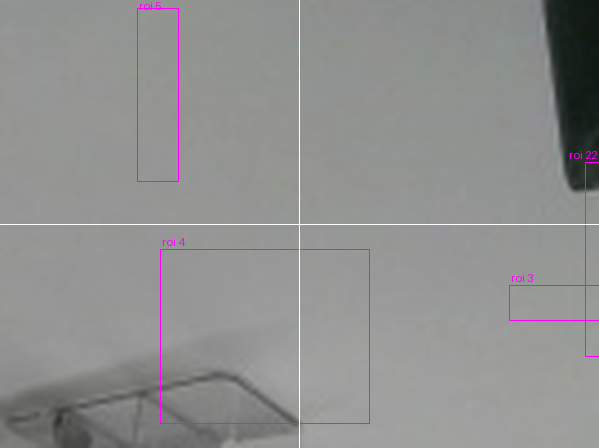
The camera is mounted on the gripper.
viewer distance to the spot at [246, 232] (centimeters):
28.9
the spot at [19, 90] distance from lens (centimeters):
24.2
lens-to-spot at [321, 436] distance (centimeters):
40.8
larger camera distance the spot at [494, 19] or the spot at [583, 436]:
spot at [583, 436]
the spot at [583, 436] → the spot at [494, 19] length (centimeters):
22.6
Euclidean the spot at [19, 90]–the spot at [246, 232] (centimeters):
8.2
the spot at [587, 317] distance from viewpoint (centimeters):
31.9
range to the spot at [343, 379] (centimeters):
36.4
